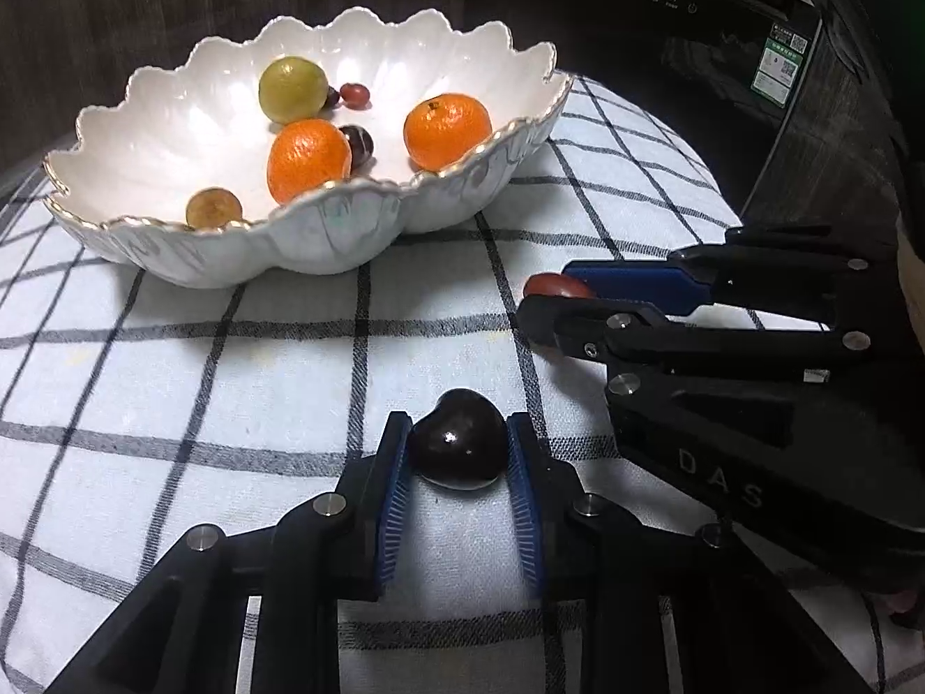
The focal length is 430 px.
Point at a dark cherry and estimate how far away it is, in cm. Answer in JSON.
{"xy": [459, 447], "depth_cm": 10.7}
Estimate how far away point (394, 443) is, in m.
0.11
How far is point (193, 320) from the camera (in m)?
0.16
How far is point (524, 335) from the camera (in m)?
0.15
